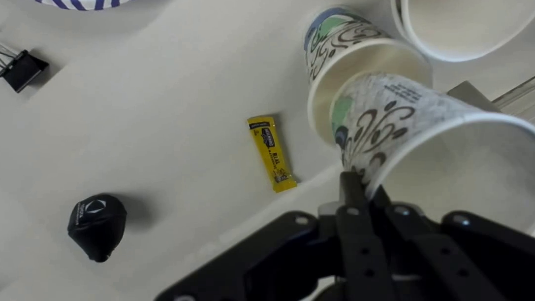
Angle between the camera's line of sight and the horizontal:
51°
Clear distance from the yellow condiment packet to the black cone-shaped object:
6.2 inches
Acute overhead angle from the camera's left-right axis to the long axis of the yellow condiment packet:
73°
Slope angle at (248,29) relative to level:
0°
